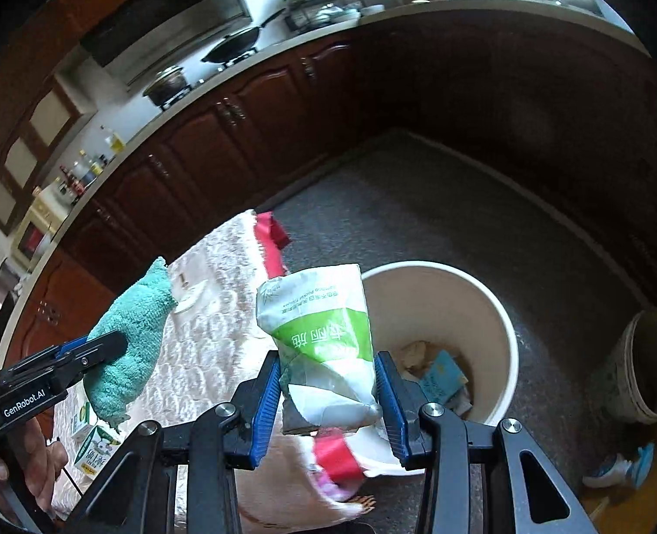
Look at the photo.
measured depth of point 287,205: 58 inches
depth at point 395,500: 18 inches
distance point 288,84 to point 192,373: 51 inches
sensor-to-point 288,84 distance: 43 inches
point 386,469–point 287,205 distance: 55 inches
